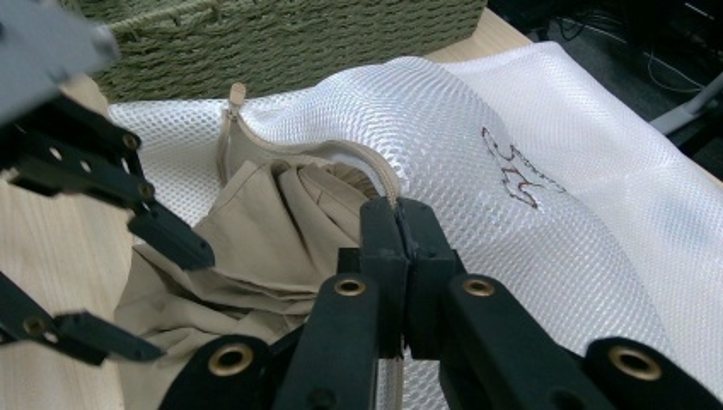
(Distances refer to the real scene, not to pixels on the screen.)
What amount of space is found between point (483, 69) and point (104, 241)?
1.234 ft

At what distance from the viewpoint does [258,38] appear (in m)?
0.269

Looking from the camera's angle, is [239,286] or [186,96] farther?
[186,96]

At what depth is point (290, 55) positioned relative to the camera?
298 millimetres

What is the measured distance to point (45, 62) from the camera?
0.092 m

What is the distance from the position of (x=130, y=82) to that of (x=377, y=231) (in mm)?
230

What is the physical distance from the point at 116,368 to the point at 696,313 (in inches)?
15.40

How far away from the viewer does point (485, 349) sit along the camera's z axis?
0.184 feet

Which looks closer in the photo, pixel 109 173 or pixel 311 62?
pixel 109 173

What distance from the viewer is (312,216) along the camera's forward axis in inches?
7.35

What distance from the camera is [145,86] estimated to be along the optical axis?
9.73 inches

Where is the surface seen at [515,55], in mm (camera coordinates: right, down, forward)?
(168, -161, 401)

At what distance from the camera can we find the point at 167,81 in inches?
9.99

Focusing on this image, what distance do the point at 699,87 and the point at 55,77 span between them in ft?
6.237

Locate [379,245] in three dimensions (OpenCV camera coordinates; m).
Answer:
(0.004, 0.009, 0.084)

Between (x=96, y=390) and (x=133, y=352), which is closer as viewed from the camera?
(x=133, y=352)

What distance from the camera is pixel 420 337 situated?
0.081 meters

